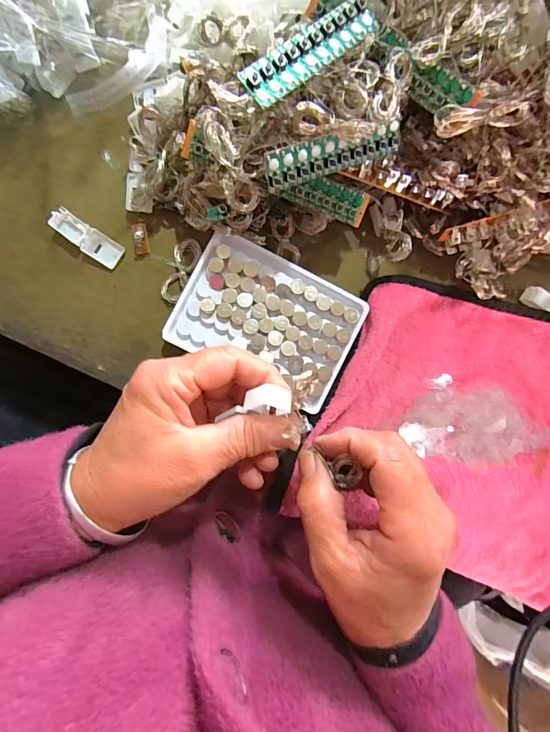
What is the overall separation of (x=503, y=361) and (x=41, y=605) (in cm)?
34.2

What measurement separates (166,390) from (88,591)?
0.103 metres

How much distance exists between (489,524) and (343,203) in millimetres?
271

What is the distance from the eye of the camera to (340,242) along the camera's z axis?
31.8cm

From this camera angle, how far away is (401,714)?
211mm

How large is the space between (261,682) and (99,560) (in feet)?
0.347

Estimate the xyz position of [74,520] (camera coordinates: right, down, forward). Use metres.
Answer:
(-0.101, 0.077, 0.198)

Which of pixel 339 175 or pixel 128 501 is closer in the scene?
pixel 128 501

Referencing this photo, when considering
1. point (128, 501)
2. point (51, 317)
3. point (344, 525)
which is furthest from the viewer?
point (51, 317)

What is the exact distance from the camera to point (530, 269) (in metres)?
0.327

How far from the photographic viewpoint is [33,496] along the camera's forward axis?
0.194 m

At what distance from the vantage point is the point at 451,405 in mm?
315

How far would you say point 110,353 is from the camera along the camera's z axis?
1.006 ft

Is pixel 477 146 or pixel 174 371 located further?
pixel 477 146

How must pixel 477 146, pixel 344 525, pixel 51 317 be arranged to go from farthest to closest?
pixel 51 317 > pixel 477 146 > pixel 344 525

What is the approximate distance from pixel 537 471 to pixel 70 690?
13.37 inches

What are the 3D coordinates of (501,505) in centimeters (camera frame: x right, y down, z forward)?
(17.9, 11.0, 31.5)

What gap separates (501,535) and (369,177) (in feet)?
0.959

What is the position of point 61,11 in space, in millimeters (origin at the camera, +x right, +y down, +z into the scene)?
(-143, -238, 262)

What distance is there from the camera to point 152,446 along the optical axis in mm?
198

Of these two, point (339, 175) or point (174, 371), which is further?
point (339, 175)

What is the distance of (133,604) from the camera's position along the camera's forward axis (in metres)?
0.198

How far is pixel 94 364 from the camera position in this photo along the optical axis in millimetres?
304
